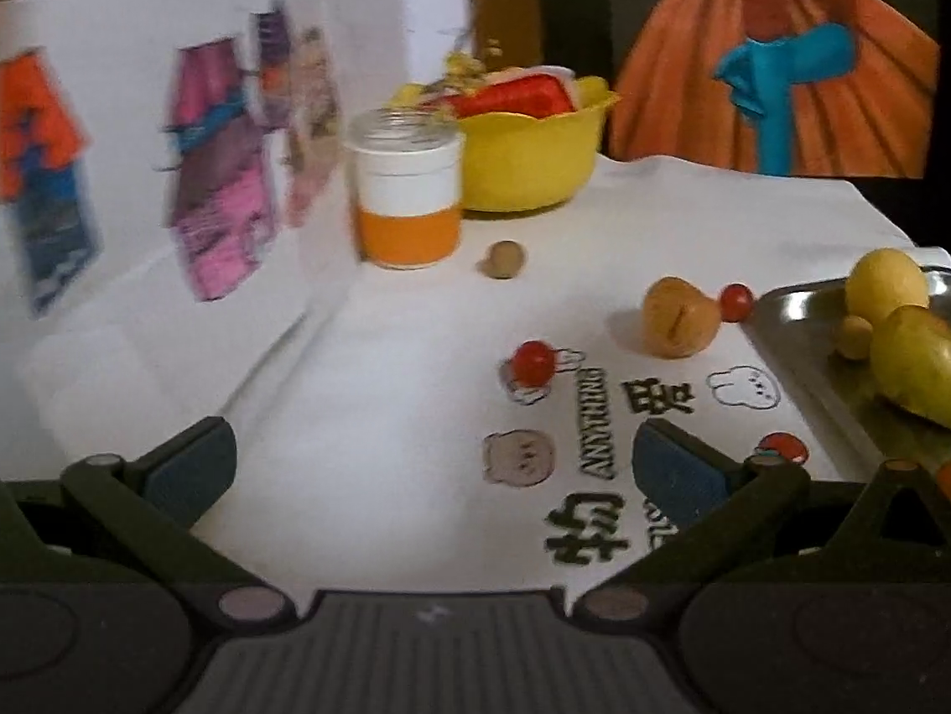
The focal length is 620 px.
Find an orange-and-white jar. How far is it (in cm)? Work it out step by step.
Location: (407, 202)
Endpoints: (405, 108), (405, 268)
Size in the image = 268 - 108 = 160 px
Actual size: about 12.1 cm
Distance = focal length * actual size / size in the image = 620 * 12.1 / 160 = 46.9 cm
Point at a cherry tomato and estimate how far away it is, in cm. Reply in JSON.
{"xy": [735, 300], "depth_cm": 35.6}
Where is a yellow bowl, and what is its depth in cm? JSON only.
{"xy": [530, 159], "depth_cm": 49.3}
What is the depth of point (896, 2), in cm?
72.0
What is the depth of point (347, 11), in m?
0.454
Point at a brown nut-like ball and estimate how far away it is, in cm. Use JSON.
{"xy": [503, 262], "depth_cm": 43.5}
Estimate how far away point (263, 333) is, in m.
0.296
